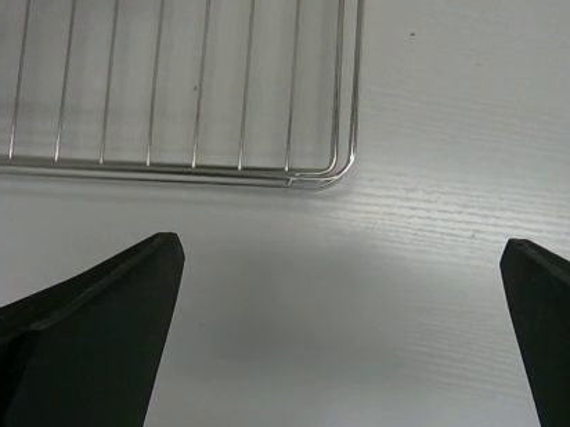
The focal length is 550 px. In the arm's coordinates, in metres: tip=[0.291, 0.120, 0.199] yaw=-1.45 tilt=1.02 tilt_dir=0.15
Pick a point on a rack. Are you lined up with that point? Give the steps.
Rack: at (98, 26)
Going straight down, the gripper lands at: (354, 257)
Offset right in the picture ≈ -0.176 m
Offset up in the picture ≈ 0.158 m
Picture right, in the arm's axes = (cos(yaw), sin(yaw)) = (cos(-1.45), sin(-1.45)) = (0.121, -0.993)
Picture up, in the arm's axes = (-sin(yaw), cos(yaw)) = (0.993, 0.121)
Move = offset right × picture right + offset up × picture up = -0.176 × (0.121, -0.993) + 0.158 × (0.993, 0.121) = (0.136, 0.194) m
New position = tip + move = (0.291, 0.120) + (0.136, 0.194) = (0.427, 0.314) m
Length of the move = √(0.136² + 0.194²) = 0.237 m
Lined up (within 0.02 m)? 0.237 ≥ 0.02, so no
